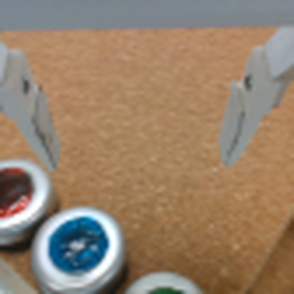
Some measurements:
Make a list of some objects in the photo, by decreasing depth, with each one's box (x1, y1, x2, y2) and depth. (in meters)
silver jar with blue lid: [0, 158, 56, 245]; 0.288 m
silver jar with blue lid: [32, 206, 126, 294]; 0.256 m

